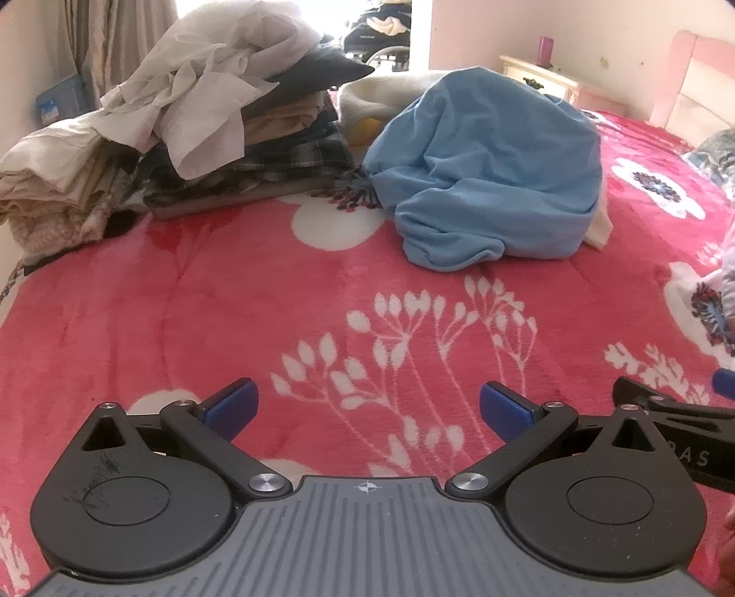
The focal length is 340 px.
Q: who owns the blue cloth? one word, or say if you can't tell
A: Unknown
Q: For pixel <422, 487> and the bed at <275, 293>, whose distance to the camera is larger?
A: bed at <275, 293>
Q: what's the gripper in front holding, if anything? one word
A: Nothing
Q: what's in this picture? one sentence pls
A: A bed with a red floral blanket, with folded clothes and a blue cloth piled on it, seen past a dark gripper with open jaws.
Q: distance the bed at <275, 293> and pixel <398, 162>
In inches, please. Roughly is fine. Leave out the unit.
A: 7
